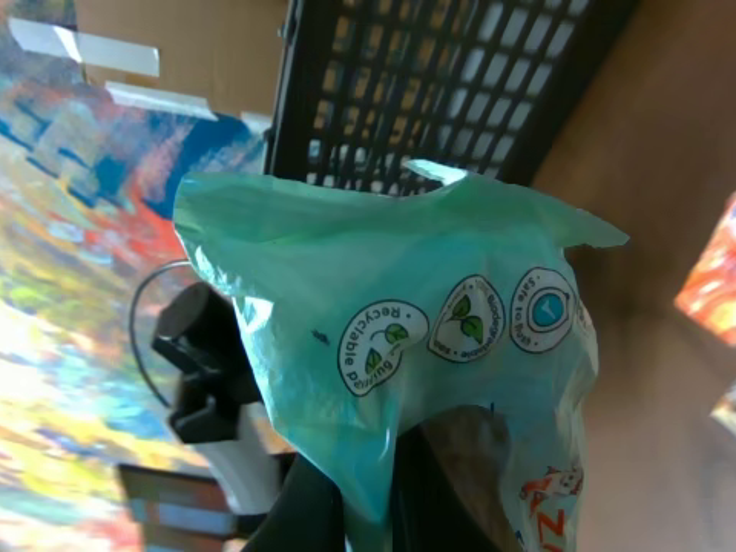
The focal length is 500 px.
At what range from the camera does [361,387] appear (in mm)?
70

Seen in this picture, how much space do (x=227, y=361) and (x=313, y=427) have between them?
363 millimetres

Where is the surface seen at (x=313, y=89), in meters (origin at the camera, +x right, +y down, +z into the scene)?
(-0.046, -0.156, 0.413)

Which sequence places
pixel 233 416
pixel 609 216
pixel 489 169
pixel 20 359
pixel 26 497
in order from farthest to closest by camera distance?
pixel 26 497 > pixel 20 359 > pixel 489 169 > pixel 233 416 > pixel 609 216

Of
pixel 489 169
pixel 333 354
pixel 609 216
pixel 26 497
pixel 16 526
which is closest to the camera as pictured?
pixel 333 354

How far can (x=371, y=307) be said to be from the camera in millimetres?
68

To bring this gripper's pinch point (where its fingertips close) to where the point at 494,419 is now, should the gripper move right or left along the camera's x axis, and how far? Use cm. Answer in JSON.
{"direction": "right", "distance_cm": 2.5}

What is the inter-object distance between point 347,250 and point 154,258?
44.21 inches

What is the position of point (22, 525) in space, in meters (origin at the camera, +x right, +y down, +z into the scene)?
(-1.456, 1.050, 2.029)

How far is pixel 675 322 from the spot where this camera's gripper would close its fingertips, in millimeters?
309

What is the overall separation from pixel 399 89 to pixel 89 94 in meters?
0.66

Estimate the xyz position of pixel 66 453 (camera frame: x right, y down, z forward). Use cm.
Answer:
(-102.8, 60.4, 165.1)

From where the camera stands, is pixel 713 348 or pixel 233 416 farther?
pixel 233 416

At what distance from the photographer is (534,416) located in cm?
8.6

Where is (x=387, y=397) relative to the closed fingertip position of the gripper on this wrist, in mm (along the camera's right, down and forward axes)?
(6, -17, -23)

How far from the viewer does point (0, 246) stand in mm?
1046

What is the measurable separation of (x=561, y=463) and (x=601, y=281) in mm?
344

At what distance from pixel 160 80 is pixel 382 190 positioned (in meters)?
0.53

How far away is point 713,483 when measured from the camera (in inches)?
11.37

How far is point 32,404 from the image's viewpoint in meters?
1.45

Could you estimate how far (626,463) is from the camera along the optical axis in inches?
13.81

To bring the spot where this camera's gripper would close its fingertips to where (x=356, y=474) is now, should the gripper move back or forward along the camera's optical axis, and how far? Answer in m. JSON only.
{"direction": "back", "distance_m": 0.023}

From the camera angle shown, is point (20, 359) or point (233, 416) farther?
point (20, 359)

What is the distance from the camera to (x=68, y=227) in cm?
102.0

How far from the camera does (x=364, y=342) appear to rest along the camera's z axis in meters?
0.07

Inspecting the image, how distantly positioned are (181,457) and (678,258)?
1.74 m

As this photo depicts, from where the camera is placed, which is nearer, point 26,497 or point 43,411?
point 43,411
